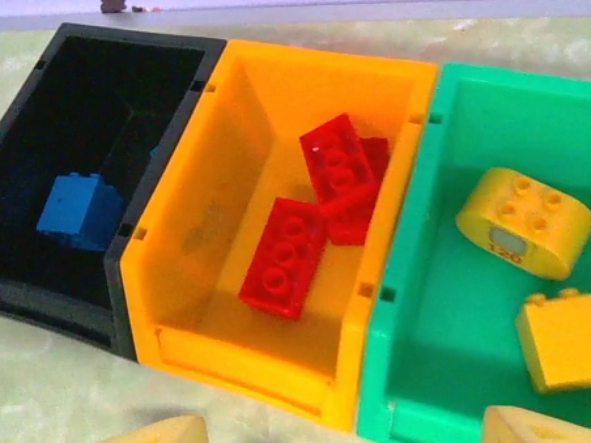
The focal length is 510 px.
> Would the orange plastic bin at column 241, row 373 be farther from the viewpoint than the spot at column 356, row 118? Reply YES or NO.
NO
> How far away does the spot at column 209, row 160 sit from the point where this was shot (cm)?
28.2 centimetres
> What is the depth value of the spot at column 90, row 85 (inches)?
13.9 inches
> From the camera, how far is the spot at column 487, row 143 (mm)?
270 millimetres
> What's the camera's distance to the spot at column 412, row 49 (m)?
0.360 metres
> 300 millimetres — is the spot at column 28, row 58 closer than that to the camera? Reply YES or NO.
NO
